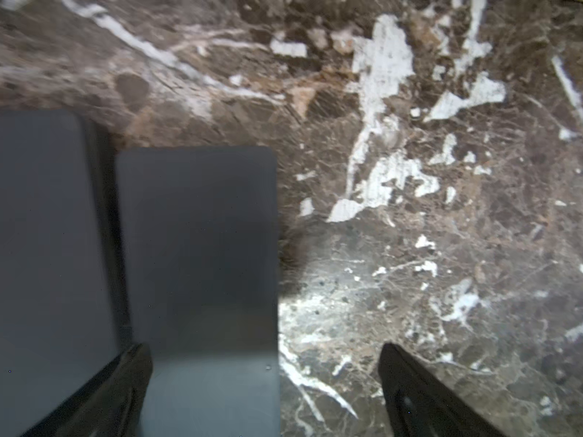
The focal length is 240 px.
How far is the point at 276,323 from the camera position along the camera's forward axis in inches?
4.46

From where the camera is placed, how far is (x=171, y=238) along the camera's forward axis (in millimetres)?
98

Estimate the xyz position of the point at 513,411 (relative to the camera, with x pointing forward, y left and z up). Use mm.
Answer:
(188, -152, -125)

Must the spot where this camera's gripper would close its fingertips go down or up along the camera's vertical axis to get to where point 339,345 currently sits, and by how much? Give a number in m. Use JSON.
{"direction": "down", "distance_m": 0.022}

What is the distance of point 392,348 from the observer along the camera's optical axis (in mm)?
98

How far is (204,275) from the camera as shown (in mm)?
104

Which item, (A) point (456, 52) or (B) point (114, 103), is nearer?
(B) point (114, 103)

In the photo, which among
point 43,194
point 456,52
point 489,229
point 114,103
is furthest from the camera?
point 489,229

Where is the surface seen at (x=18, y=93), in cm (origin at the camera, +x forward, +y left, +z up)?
(10.0, 12.8, 5.5)

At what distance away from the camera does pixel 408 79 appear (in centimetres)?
14.0

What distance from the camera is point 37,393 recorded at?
9.5 cm

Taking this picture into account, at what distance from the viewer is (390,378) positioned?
0.320 feet

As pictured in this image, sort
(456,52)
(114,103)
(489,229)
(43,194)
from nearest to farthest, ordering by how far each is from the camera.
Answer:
(43,194)
(114,103)
(456,52)
(489,229)

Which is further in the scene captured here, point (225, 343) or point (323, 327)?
point (323, 327)

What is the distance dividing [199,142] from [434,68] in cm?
13.2

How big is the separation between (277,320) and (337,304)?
0.049m

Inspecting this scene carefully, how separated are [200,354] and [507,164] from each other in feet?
0.643

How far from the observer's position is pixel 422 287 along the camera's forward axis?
15.9cm

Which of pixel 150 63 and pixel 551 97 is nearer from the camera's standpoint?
pixel 150 63

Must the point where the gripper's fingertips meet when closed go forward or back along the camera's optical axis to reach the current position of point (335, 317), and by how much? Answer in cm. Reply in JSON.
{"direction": "forward", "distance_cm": 5.5}

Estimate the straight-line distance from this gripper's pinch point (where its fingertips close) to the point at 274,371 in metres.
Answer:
0.029

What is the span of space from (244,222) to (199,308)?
0.041m

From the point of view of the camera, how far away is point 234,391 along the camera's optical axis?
114 millimetres

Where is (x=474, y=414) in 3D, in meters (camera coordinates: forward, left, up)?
(0.069, -0.046, -0.047)

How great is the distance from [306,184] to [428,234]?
79 millimetres

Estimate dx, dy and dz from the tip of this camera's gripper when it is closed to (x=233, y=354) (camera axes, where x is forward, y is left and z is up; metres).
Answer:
(0.017, 0.016, -0.009)

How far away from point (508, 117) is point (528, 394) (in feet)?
0.575
